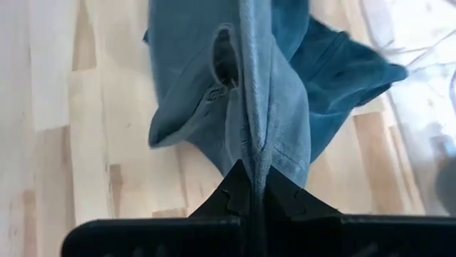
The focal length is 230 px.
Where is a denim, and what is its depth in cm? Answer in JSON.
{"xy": [255, 118], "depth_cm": 9.4}
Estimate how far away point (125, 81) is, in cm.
29.9
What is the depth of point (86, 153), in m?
0.28
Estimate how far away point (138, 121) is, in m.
0.29
